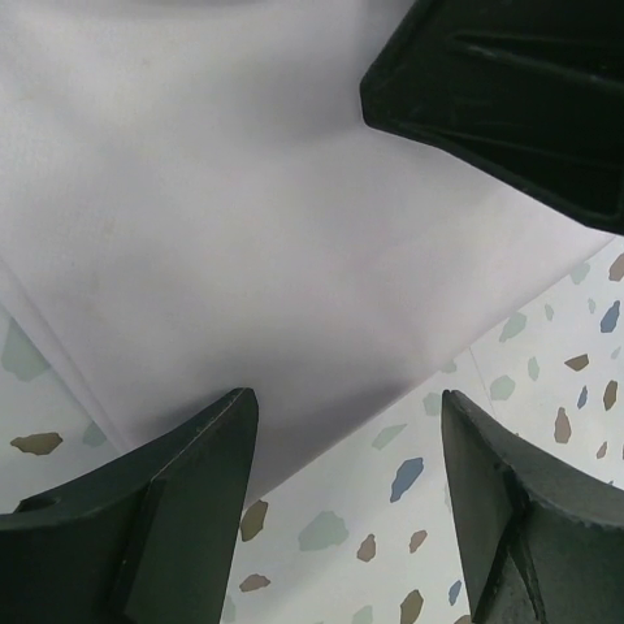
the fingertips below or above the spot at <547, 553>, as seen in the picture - Above.
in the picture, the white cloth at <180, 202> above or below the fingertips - Above.
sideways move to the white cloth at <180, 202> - 44 millimetres to the left.
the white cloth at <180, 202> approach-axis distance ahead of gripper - 32 millimetres.
